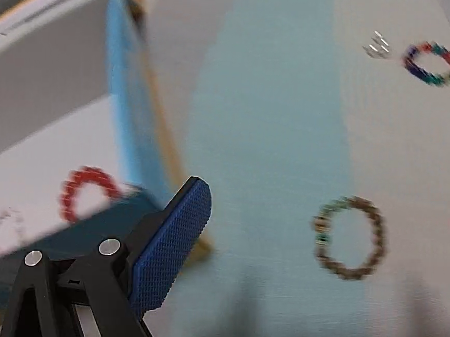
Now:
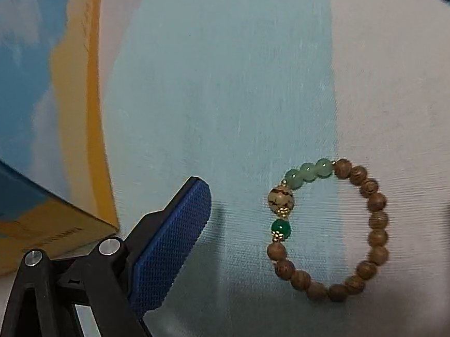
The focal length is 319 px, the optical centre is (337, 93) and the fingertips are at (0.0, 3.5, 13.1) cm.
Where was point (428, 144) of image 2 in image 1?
[412, 192]
